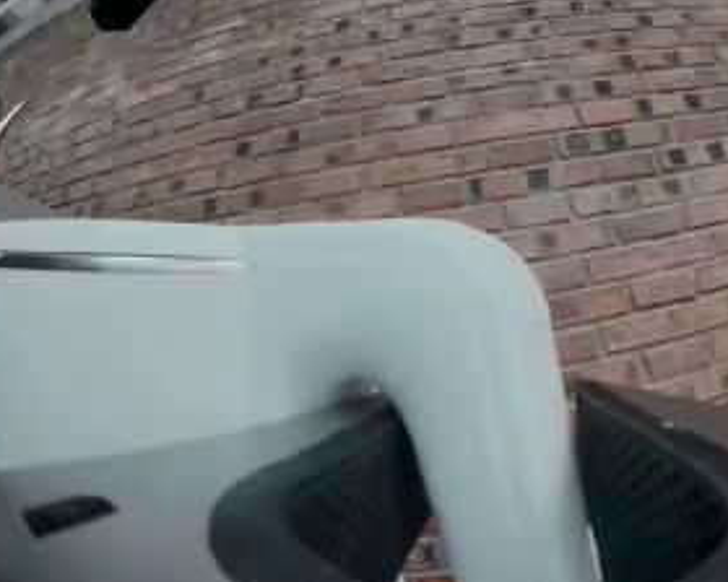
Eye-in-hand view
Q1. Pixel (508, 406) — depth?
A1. 3.3 inches

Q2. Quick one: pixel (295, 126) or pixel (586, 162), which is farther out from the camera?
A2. Pixel (295, 126)

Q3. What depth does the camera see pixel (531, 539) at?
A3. 3.2 inches

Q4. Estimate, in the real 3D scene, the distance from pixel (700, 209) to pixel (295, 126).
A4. 32.1 inches

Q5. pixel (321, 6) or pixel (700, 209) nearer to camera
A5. Pixel (700, 209)

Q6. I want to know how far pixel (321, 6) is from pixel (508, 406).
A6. 41.5 inches

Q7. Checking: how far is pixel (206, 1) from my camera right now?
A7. 39.1 inches

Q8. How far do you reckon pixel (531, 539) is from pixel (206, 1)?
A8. 54.0 inches

